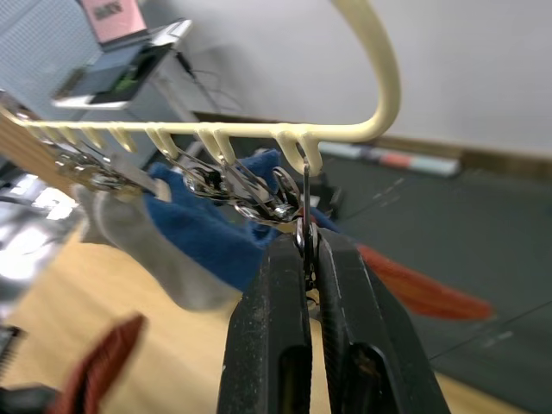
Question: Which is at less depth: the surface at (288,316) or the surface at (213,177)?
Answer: The surface at (288,316).

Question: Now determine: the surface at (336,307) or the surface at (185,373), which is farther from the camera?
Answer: The surface at (185,373).

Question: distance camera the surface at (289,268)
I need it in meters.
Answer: Roughly 0.076 m.

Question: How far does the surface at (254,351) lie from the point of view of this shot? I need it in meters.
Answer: Roughly 0.060 m.

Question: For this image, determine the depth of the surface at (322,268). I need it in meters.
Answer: Roughly 0.083 m.

